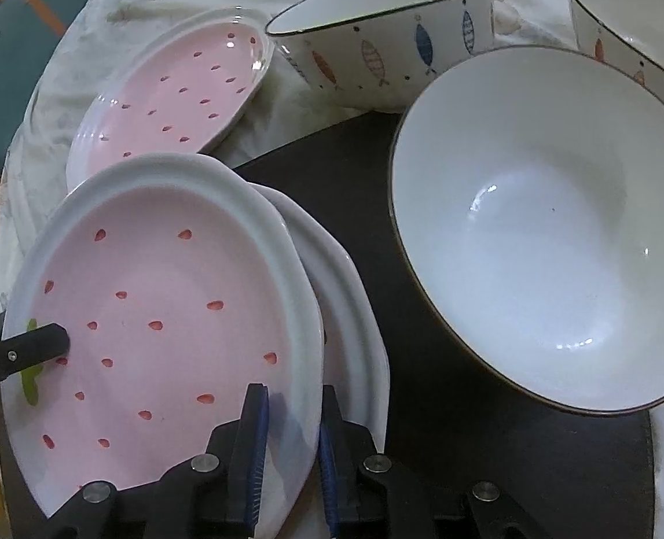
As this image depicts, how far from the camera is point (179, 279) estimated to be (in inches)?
5.98

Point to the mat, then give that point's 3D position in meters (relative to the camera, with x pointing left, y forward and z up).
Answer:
(507, 471), at (-0.068, 0.106, -0.072)

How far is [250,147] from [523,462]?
206 millimetres

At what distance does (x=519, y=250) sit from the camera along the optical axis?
0.13 m

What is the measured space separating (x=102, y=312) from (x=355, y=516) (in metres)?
0.17

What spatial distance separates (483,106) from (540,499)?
0.14 metres

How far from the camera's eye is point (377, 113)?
0.18 m

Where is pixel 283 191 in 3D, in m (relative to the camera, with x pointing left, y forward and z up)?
(0.024, 0.177, 0.040)

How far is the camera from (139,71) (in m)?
0.26

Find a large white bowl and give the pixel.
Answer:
(559, 228)

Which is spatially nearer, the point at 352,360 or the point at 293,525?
the point at 293,525

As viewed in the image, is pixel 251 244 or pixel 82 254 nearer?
pixel 251 244

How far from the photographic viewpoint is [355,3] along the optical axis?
6.72 inches

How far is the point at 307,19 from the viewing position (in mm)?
170

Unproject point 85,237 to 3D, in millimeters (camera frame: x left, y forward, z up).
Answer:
(127, 154, 20)

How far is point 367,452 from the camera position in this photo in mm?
80

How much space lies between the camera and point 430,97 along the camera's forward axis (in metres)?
0.10

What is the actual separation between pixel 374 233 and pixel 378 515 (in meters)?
0.12
